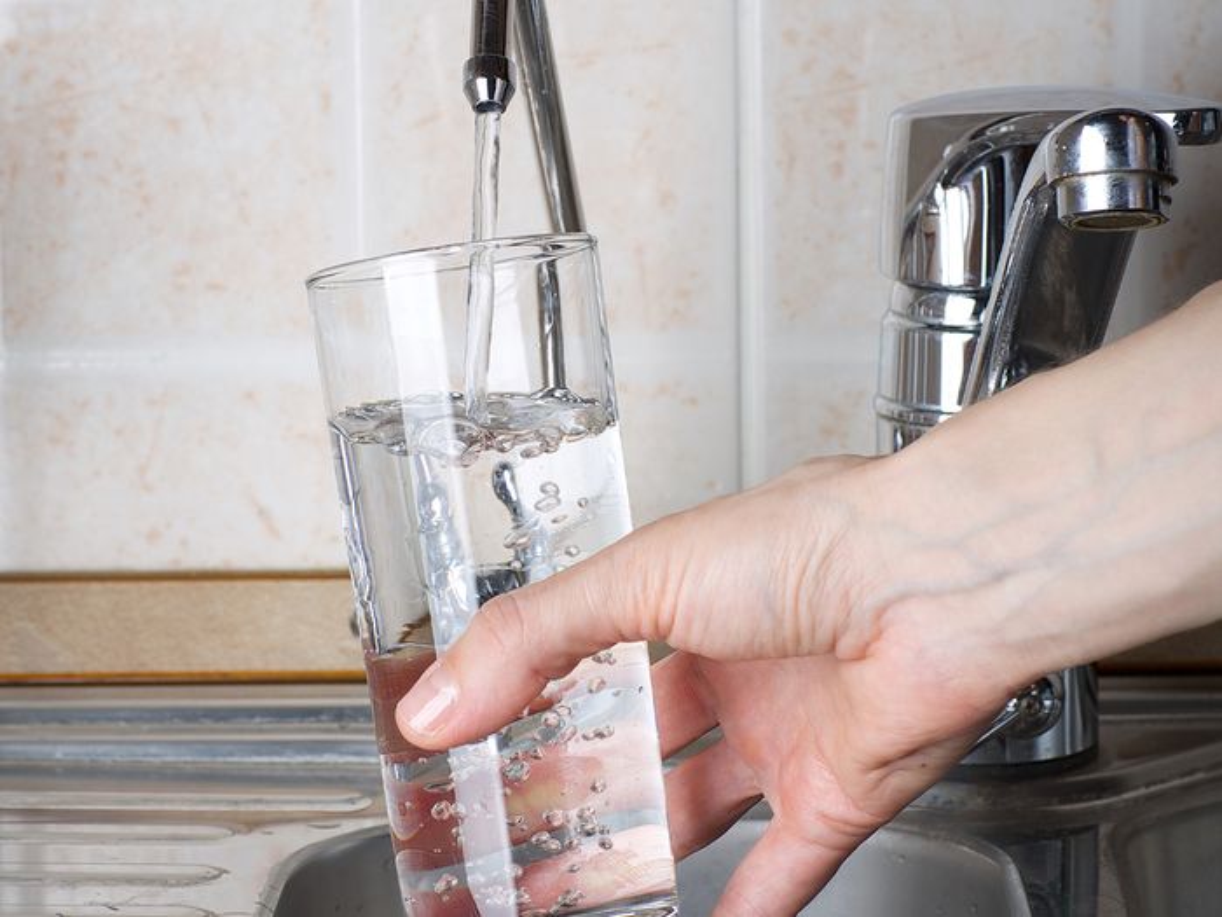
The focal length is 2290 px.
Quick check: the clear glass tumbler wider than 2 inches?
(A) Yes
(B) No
A
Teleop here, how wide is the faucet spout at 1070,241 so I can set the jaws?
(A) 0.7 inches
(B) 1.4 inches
B
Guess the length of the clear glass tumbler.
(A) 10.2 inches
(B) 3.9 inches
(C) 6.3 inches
C
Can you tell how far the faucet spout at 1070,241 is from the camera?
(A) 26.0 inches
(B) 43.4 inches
A
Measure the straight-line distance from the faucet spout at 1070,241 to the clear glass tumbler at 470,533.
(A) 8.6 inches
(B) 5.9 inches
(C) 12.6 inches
A
